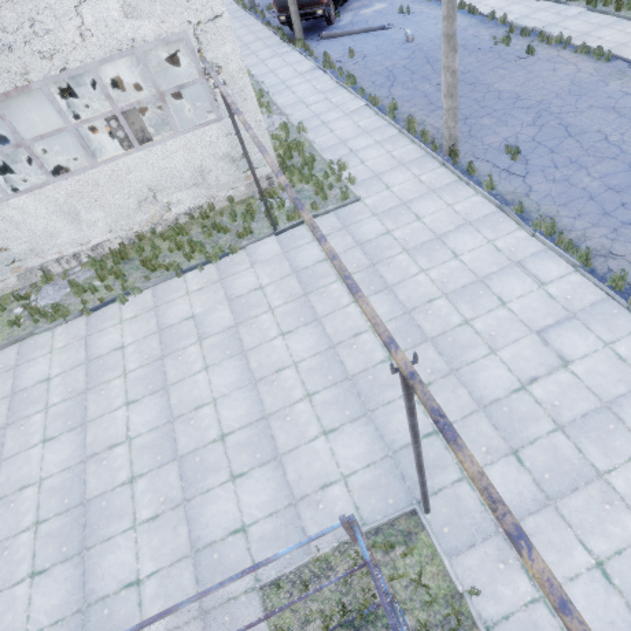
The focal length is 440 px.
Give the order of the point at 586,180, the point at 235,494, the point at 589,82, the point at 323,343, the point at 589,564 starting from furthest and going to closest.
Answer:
1. the point at 589,82
2. the point at 586,180
3. the point at 323,343
4. the point at 235,494
5. the point at 589,564

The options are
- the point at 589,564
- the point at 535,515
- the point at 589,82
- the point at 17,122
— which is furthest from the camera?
the point at 17,122

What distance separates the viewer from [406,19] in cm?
2437

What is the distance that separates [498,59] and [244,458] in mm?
19287

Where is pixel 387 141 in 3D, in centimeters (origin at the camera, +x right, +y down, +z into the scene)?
(269, -641, 1604)

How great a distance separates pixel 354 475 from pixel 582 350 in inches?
208

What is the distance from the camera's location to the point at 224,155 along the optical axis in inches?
572

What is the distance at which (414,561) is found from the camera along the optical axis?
7.07 meters

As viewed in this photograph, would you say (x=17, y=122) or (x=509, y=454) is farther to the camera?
(x=17, y=122)

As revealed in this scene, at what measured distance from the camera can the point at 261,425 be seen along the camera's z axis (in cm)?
947

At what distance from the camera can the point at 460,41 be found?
20.7 metres

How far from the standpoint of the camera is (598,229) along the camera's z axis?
10.8 metres

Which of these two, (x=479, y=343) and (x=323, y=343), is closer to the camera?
(x=479, y=343)

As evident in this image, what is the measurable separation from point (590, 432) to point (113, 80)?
27.4 meters

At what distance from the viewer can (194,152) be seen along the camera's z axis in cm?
1418

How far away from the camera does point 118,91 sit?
2484cm

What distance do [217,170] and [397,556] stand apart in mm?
12480

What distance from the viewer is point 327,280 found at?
11.9 meters

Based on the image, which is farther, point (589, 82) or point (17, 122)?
point (17, 122)

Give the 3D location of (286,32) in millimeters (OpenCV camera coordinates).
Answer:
(-1779, -17798, 27707)

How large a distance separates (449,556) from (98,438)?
7.88m

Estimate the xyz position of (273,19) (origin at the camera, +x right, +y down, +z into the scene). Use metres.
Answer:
(-2.78, -20.20, 30.20)

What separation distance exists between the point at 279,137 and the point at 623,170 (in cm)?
1229
